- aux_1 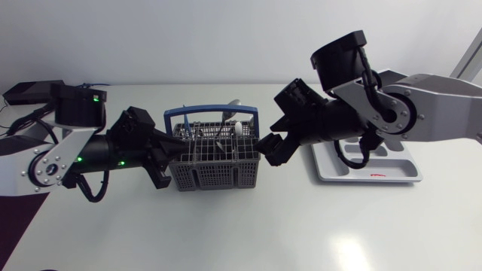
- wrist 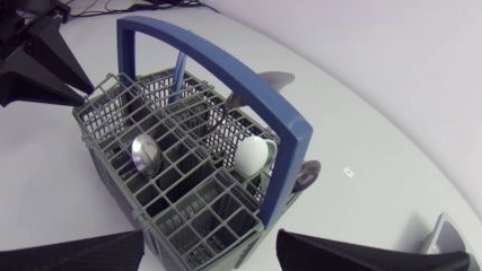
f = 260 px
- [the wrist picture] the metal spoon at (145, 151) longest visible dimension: 3.3 cm
